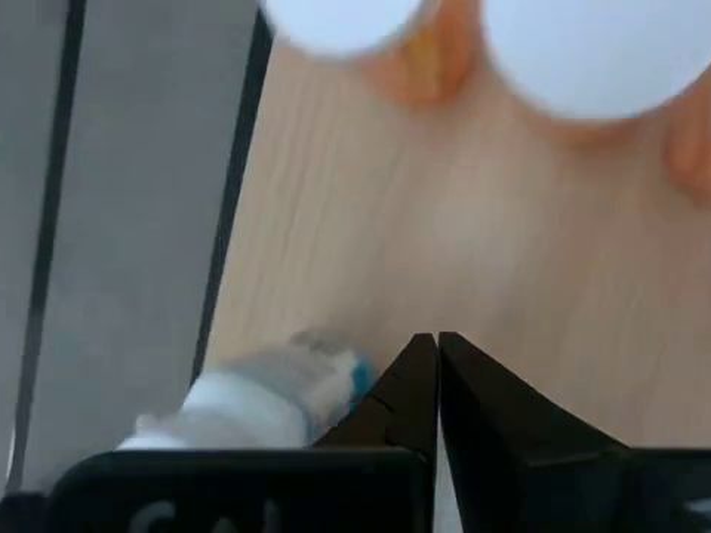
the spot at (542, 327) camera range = 0.5 feet
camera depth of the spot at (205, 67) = 4.3 feet
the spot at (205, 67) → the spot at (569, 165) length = 4.4 feet
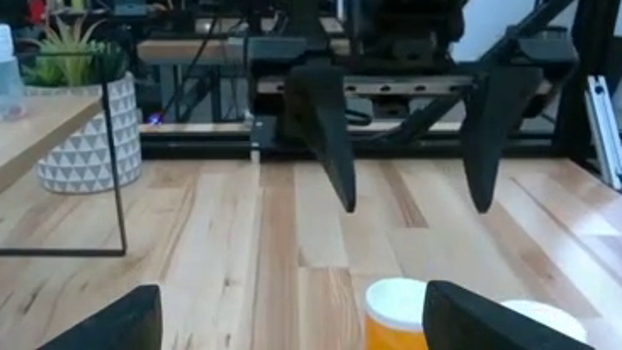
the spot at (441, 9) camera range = 1.0 feet
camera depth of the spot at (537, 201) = 2.1 feet
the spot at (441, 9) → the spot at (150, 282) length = 1.0 feet
